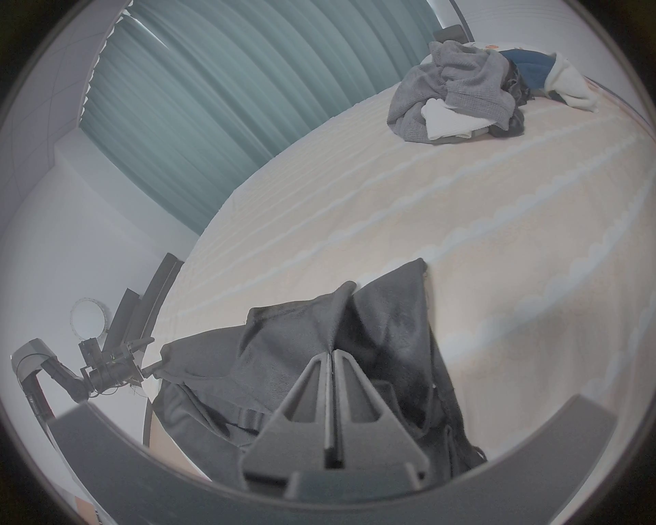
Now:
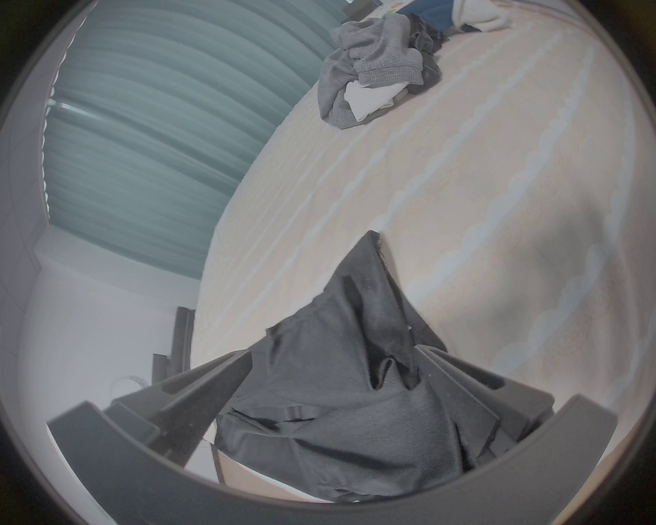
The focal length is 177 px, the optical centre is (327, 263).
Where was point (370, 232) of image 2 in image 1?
[420, 260]
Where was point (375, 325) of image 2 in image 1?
[397, 373]
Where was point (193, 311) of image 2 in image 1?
[181, 262]
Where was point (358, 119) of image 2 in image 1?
[430, 137]
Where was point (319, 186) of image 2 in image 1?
[365, 188]
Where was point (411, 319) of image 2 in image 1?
[439, 377]
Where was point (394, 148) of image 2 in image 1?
[463, 181]
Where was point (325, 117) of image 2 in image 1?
[391, 123]
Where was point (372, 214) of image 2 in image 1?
[422, 241]
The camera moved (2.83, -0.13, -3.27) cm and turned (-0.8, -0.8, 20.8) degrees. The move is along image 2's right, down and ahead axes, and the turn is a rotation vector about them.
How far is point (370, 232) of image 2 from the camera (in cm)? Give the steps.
Same point in image 1: (420, 260)
Lens distortion: too large to triangulate
Depth ≈ 15.2 cm
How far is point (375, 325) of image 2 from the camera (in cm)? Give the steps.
Same point in image 1: (397, 373)
Lens distortion: too large to triangulate
Depth ≈ 12.4 cm
